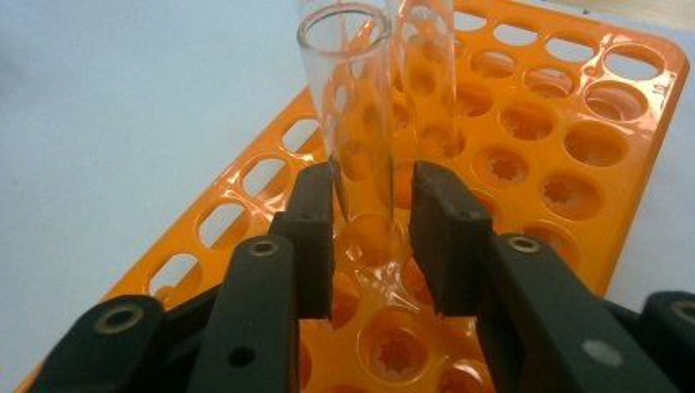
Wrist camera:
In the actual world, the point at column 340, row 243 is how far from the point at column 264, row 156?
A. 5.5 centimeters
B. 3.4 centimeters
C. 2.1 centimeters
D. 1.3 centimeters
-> A
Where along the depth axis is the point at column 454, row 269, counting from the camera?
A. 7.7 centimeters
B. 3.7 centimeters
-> A
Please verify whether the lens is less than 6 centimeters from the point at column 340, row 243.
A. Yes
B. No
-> B
